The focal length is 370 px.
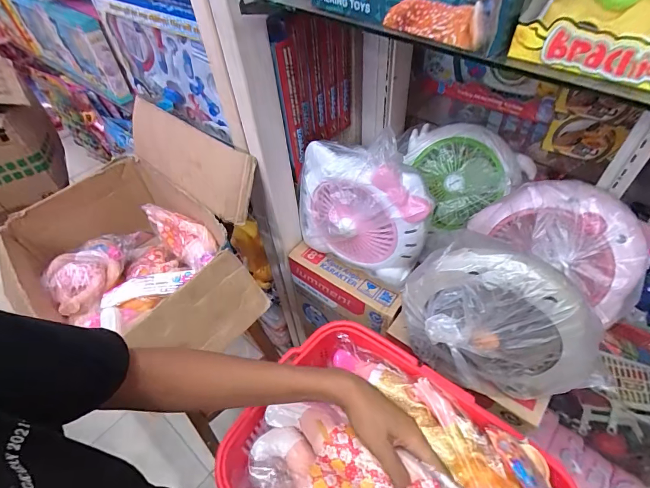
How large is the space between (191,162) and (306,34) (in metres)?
0.327

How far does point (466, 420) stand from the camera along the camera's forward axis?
0.494 m

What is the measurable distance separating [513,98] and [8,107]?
1.376 meters

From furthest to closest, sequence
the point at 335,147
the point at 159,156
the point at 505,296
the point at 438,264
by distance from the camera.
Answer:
the point at 159,156, the point at 335,147, the point at 438,264, the point at 505,296

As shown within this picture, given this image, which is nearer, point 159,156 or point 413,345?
point 413,345

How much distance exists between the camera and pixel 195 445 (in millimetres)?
1248

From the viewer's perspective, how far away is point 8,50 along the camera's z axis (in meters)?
1.969

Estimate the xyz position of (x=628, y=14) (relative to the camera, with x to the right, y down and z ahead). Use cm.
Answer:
(21.1, -15.9, 25.5)

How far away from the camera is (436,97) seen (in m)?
0.892

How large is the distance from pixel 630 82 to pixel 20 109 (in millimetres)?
1447

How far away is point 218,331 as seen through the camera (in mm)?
665

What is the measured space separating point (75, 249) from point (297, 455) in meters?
0.694

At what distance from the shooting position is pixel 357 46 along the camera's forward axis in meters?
0.696

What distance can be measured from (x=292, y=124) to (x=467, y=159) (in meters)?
0.354

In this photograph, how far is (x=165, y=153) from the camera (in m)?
0.795

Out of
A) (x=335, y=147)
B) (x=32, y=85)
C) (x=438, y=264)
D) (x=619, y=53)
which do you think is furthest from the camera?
(x=32, y=85)

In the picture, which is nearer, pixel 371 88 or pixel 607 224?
pixel 607 224

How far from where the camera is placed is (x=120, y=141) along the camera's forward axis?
1.218m

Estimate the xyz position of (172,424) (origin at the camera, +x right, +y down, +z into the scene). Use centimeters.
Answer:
(-50.6, 59.8, 123.7)

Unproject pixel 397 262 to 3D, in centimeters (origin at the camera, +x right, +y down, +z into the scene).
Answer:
(13.8, 3.5, 70.0)

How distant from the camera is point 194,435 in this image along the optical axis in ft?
4.089

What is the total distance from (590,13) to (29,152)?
1.417 m

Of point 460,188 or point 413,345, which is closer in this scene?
point 413,345
